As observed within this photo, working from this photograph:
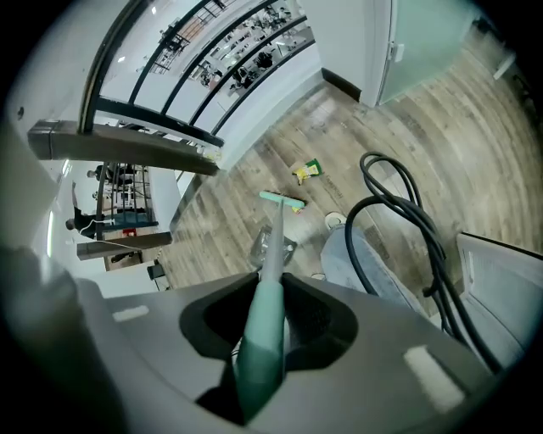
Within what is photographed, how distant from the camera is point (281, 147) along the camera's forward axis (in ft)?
2.653

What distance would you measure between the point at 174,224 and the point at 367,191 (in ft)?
7.181

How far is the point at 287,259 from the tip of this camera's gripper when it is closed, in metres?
0.777

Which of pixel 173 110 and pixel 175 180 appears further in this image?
pixel 175 180

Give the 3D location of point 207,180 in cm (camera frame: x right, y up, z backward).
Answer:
(-63.2, 31.2, -117.3)

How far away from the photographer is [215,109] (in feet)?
2.253

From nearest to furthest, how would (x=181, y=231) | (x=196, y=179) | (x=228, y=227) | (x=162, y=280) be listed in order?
(x=228, y=227), (x=196, y=179), (x=181, y=231), (x=162, y=280)

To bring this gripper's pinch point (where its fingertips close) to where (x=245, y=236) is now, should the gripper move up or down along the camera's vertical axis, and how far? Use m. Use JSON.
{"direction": "down", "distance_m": 0.137}

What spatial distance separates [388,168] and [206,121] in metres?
1.164

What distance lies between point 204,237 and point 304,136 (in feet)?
4.177

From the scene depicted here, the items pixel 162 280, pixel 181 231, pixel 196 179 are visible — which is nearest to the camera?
pixel 196 179

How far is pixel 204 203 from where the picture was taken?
121.3cm

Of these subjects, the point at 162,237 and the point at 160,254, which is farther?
the point at 160,254

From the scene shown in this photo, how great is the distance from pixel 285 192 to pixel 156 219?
7.526 ft

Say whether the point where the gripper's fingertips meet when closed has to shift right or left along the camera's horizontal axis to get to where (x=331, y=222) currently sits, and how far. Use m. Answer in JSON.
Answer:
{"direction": "right", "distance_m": 0.347}

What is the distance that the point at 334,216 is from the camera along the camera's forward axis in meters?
0.684

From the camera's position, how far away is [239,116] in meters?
0.836

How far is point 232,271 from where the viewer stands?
108.4 cm

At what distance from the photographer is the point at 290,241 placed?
81.3 cm

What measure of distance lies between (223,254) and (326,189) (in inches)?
39.79

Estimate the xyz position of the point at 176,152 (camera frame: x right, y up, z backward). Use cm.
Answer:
(-63.1, 40.3, -69.7)

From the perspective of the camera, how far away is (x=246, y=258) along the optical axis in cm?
99.2

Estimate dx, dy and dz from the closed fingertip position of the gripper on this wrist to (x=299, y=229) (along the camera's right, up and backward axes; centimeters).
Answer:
(18.2, -5.1, -67.7)

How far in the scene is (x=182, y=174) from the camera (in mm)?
2610

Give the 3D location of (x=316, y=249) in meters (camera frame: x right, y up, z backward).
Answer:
(0.274, -0.225, -0.741)

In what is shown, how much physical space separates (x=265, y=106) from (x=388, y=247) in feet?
3.801

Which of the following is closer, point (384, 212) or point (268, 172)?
point (384, 212)
